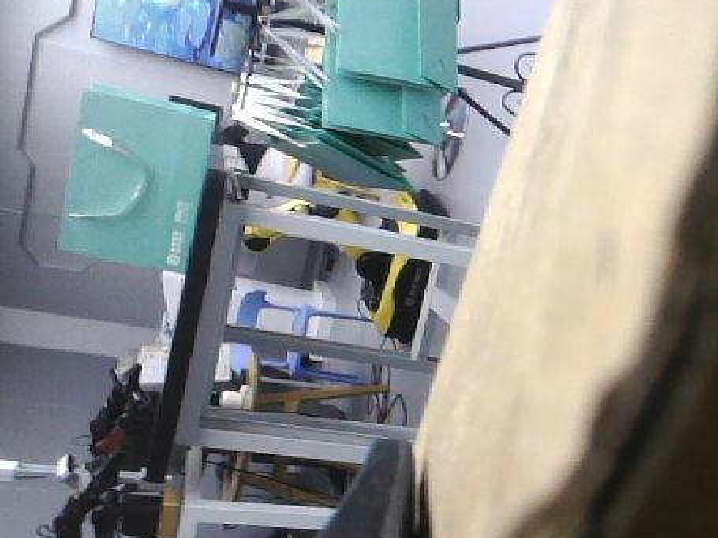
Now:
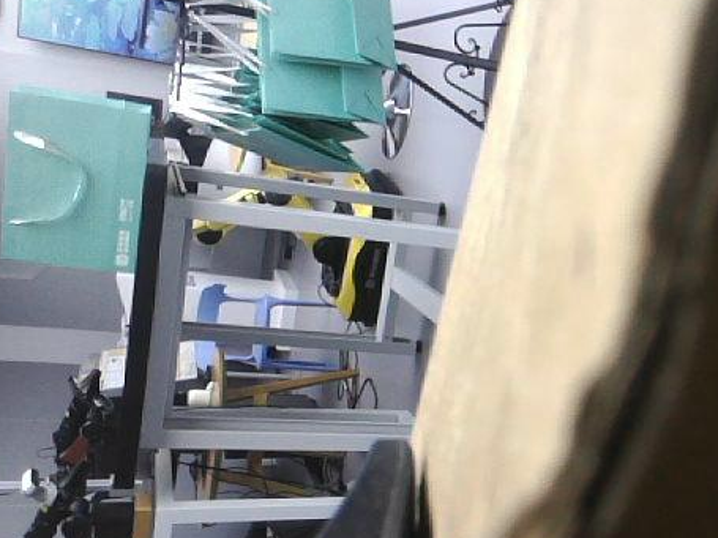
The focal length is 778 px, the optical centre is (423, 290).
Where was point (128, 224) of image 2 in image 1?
[182, 226]
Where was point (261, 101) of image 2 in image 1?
[321, 115]
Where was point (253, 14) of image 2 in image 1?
[322, 31]
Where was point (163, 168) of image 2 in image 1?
[221, 173]
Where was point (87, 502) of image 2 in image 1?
[117, 493]
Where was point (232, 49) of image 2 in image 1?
[298, 63]
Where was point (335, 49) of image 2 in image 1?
[398, 69]
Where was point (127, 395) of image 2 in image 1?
[166, 390]
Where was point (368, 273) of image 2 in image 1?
[408, 291]
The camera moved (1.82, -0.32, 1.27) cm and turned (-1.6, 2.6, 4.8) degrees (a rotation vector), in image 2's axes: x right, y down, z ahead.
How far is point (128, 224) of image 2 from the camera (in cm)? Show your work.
Same point in image 1: (182, 226)
Lens distortion: small
Without the rotation = (182, 226) rotated by (1.6, -2.6, -4.8) degrees = (137, 225)
Disparity in x = 137 − 128 = 9 px, too small to triangulate
Depth by eye ≈ 230.4 cm
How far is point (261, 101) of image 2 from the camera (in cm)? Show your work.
Same point in image 1: (321, 115)
Lens distortion: small
Without the rotation = (321, 115) rotated by (1.6, -2.6, -4.8) degrees = (269, 101)
Disparity in x = 269 − 261 = 8 px, too small to triangulate
Depth by eye ≈ 229.9 cm
